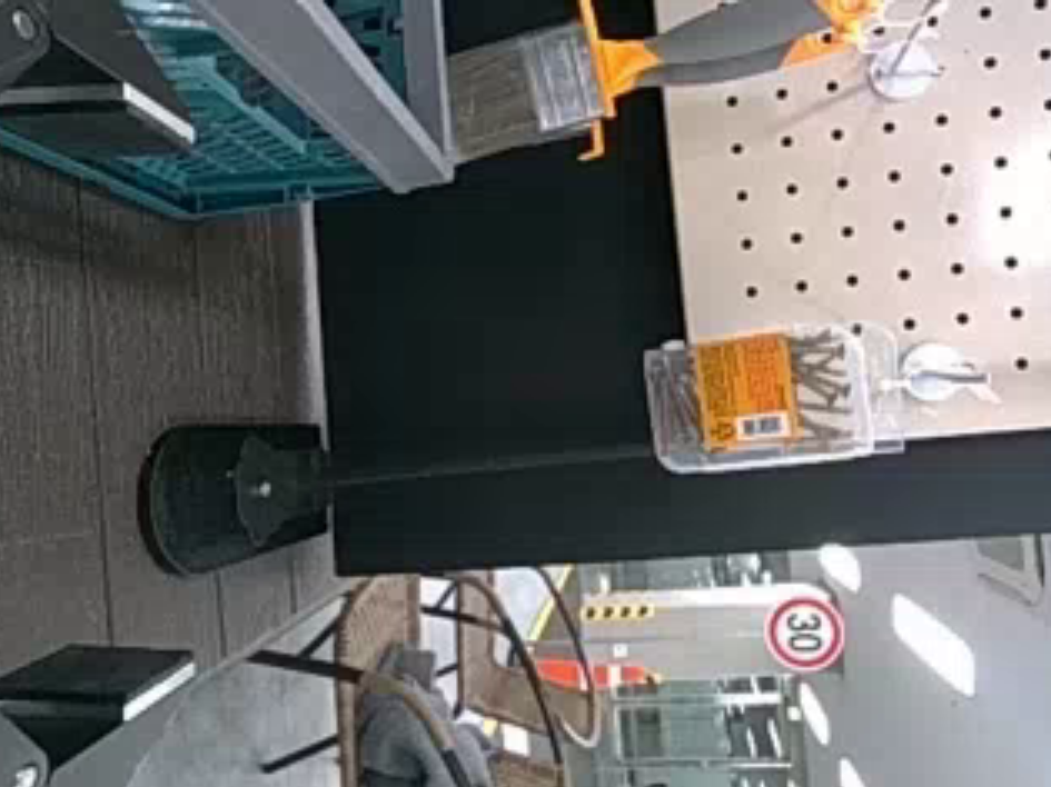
Q1. 0.8 inches of clearance, enough for the orange label at <742, 365>? Write 1 for yes and 0 for no.
A1. 0

